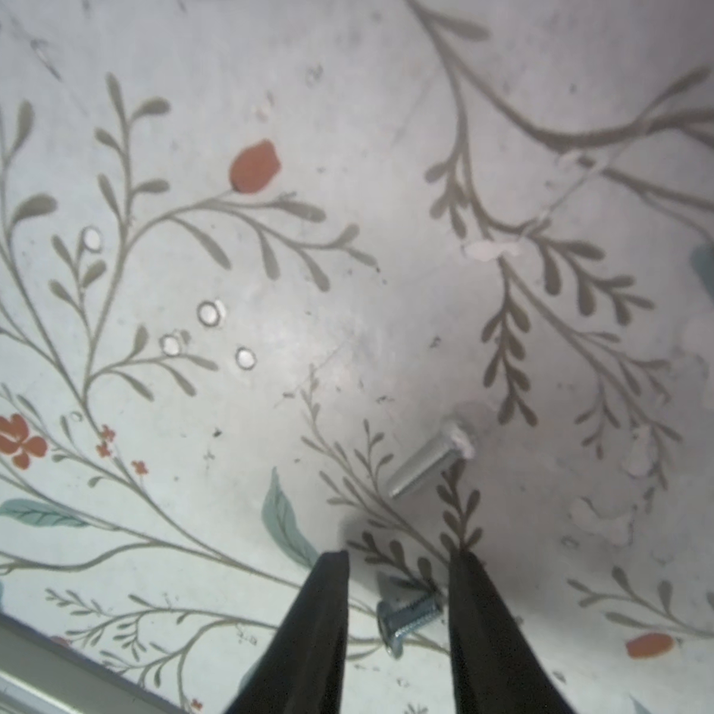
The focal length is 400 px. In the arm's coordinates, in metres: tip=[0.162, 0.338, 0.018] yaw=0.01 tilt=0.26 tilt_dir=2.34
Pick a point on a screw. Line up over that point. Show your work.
Screw: pixel (409, 618)
Going straight down, the gripper lands at: (402, 560)
Error right in the image ≈ 0.002 m
Error up in the image ≈ -0.014 m
Image right, in the arm's axes = (cos(yaw), sin(yaw)) = (cos(0.01), sin(0.01)) = (1.000, 0.010)
Image up, in the arm's axes = (-sin(yaw), cos(yaw)) = (-0.010, 1.000)
Move = error right * image right + error up * image up = 0.002 * (1.000, 0.010) + (-0.014) * (-0.010, 1.000) = (0.002, -0.014) m
Goal = tip + move = (0.162, 0.338) + (0.002, -0.014) = (0.164, 0.324) m
Distance to move = sqrt(0.002^2 + (-0.014)^2) = 0.014 m
Lined up already (within 0.02 m)? 0.014 < 0.02, so yes
